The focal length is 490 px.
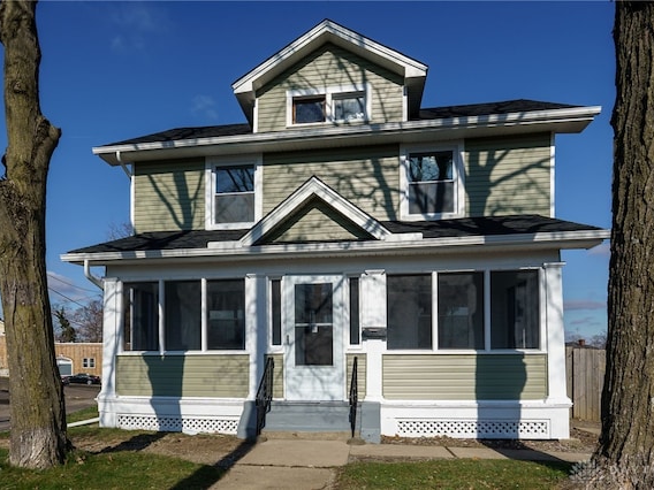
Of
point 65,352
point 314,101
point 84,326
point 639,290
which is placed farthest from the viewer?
point 84,326

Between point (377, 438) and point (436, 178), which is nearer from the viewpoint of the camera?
point (377, 438)

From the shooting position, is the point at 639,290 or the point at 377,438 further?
the point at 377,438

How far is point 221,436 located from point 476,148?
721 centimetres

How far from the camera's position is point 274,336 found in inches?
363

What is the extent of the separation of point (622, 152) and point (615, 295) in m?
1.27

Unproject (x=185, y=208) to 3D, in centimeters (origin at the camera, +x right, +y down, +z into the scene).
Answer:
(-306, -79, 1062)

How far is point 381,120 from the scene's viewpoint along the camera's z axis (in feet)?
33.1

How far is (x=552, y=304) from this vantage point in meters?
8.36

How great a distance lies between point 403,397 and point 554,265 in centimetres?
347

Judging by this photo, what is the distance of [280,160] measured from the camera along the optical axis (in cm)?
1029

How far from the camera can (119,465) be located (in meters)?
6.15

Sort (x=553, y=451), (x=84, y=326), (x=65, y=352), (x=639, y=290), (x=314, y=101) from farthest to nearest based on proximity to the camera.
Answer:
(x=84, y=326)
(x=65, y=352)
(x=314, y=101)
(x=553, y=451)
(x=639, y=290)

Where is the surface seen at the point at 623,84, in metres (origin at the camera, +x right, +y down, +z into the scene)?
(2.65, -1.44, 4.35)

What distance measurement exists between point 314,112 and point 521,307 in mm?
5772

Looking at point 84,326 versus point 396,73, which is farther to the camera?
point 84,326

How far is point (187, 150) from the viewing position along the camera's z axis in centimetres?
1026

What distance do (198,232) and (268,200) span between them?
164 cm

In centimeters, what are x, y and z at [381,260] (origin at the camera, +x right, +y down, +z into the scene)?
(99, 28, 886)

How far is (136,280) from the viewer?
31.4 feet

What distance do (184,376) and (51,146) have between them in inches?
192

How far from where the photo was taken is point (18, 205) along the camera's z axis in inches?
240

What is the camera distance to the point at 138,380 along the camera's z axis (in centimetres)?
946
